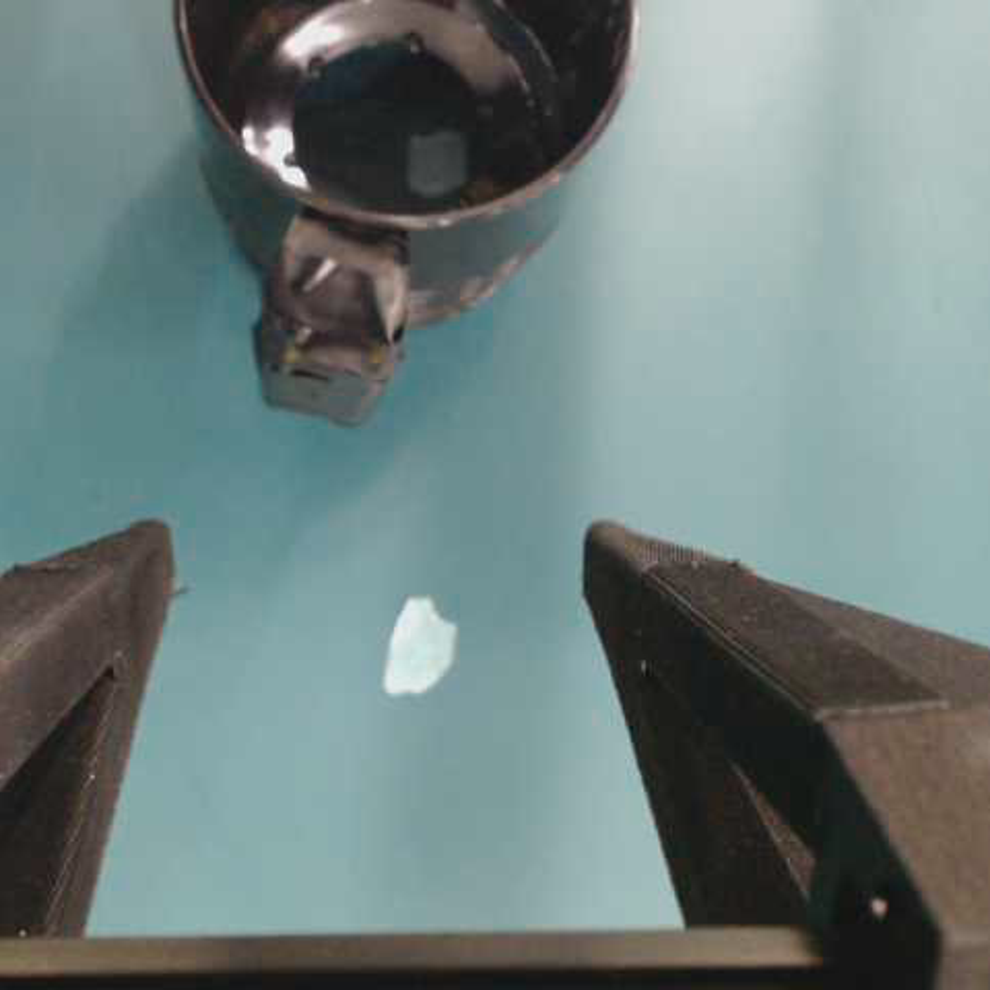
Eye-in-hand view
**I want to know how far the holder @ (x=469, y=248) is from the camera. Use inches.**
~7.9 in

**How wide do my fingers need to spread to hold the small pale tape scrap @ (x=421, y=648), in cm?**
~1.3 cm

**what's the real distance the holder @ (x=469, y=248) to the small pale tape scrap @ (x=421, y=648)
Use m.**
~0.080 m

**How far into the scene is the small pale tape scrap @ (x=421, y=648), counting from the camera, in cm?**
~24.4 cm

